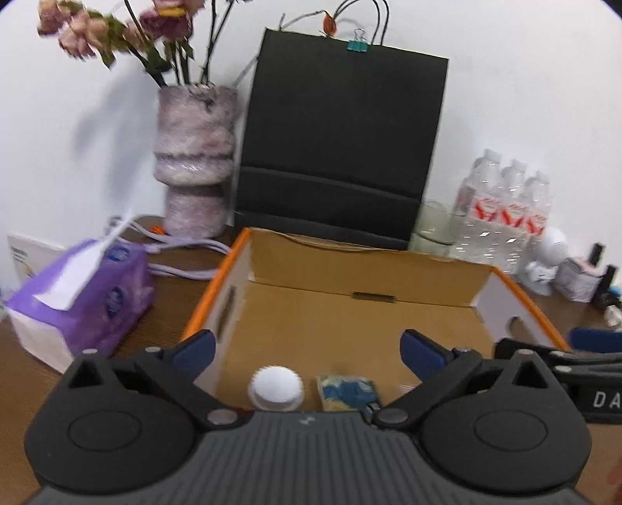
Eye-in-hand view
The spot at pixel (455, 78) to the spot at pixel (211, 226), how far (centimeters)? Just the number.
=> 47.7
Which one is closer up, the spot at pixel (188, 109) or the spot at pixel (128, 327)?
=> spot at pixel (128, 327)
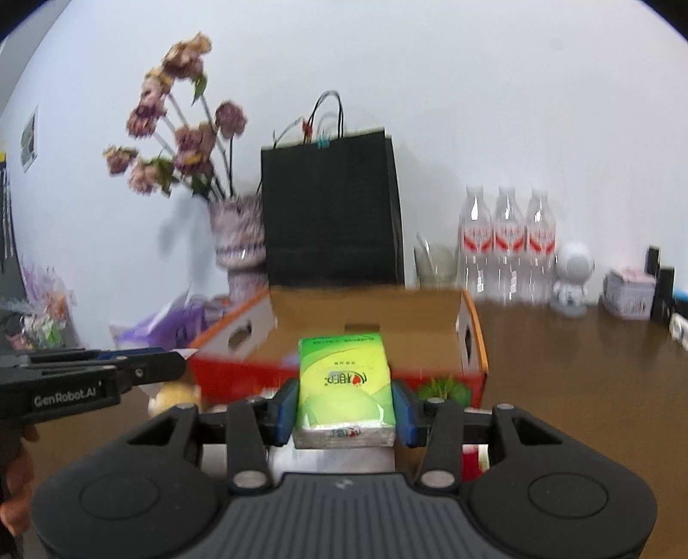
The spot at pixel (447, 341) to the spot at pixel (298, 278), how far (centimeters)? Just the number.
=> 30.1
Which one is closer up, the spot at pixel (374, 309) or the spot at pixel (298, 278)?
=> spot at pixel (374, 309)
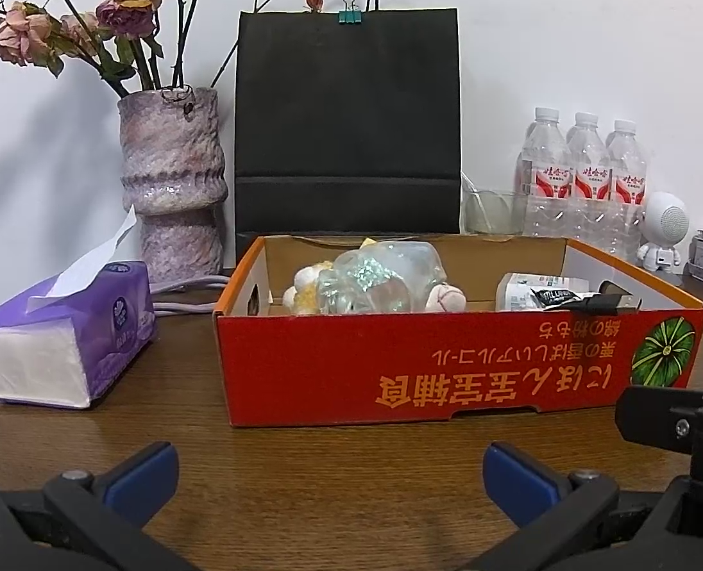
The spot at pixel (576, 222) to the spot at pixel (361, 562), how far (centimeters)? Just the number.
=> 55.7
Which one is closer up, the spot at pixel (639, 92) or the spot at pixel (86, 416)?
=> spot at pixel (86, 416)
